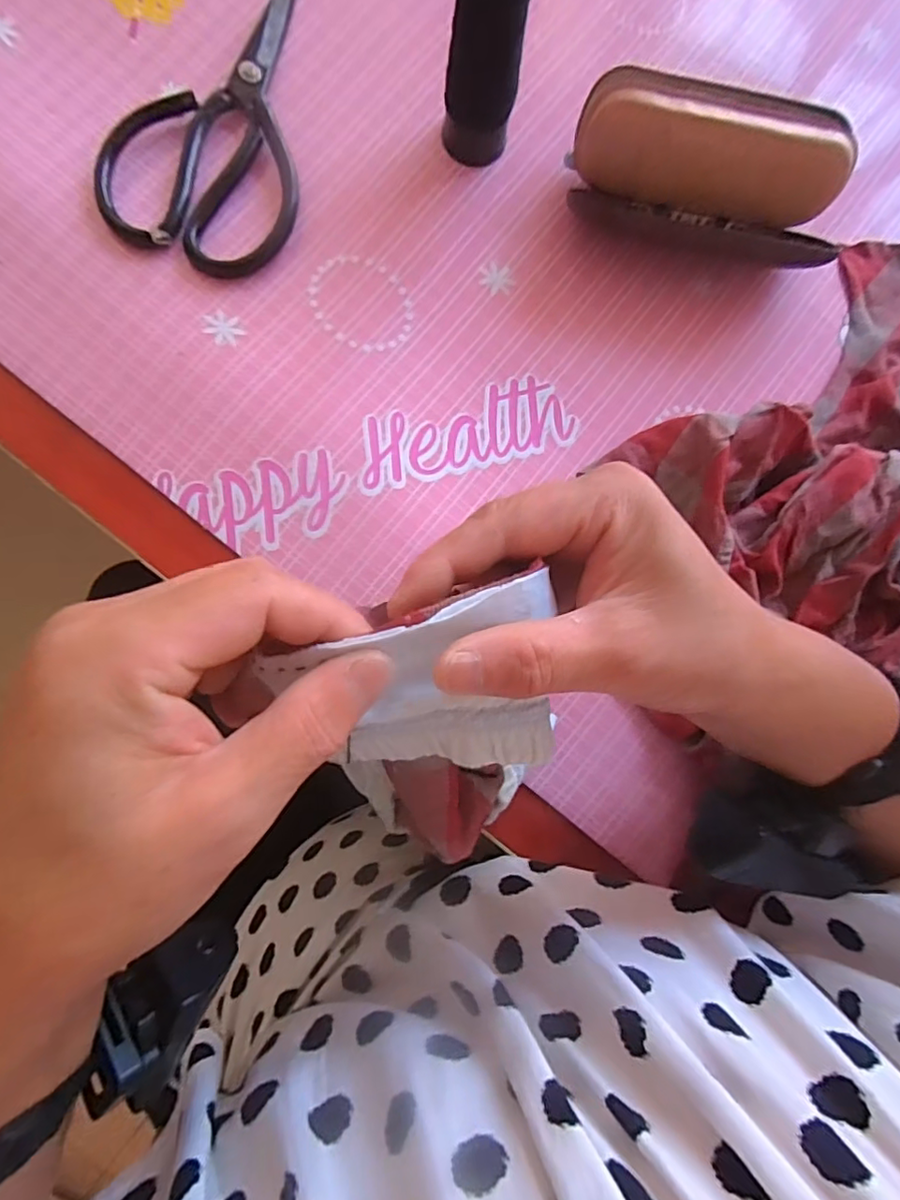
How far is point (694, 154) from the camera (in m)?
0.305
